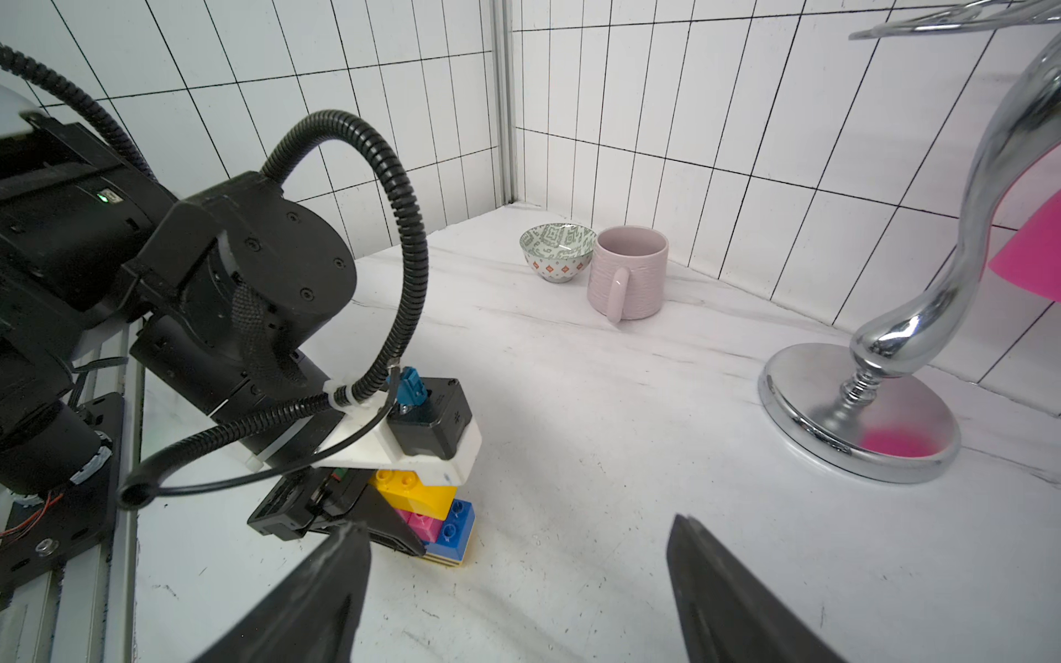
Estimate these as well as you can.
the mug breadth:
9.2 centimetres
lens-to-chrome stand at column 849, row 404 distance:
34.6 centimetres
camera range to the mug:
44.3 centimetres
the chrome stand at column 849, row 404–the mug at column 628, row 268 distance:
24.2 centimetres
